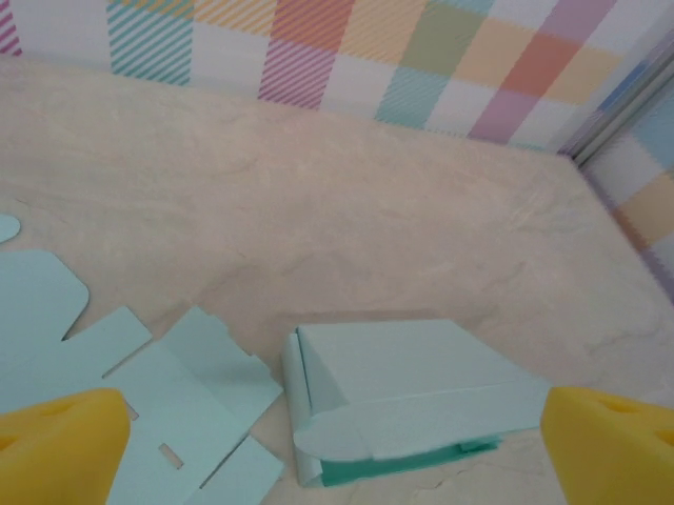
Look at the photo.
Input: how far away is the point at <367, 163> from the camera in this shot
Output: 53.5 centimetres
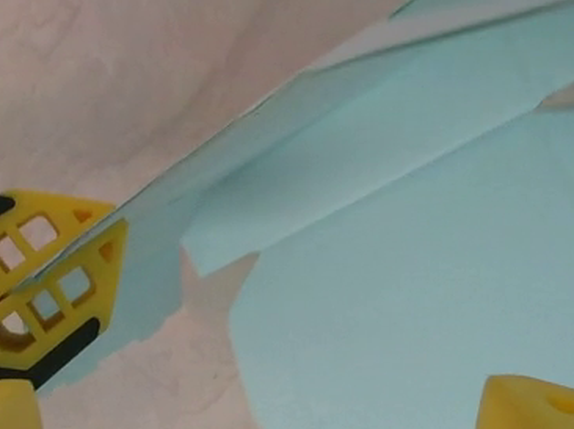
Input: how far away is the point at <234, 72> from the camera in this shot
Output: 31.0 centimetres
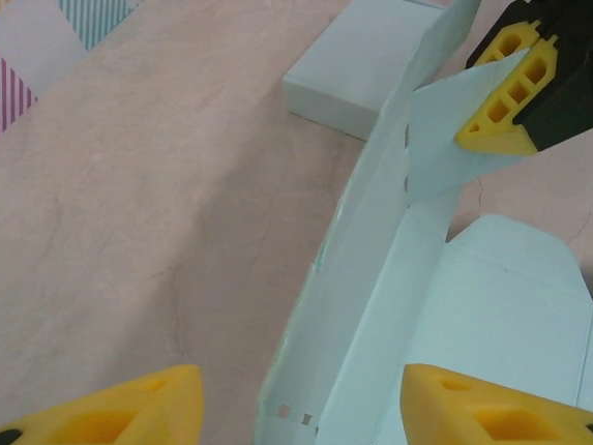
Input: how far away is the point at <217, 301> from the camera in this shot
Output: 30.2 centimetres
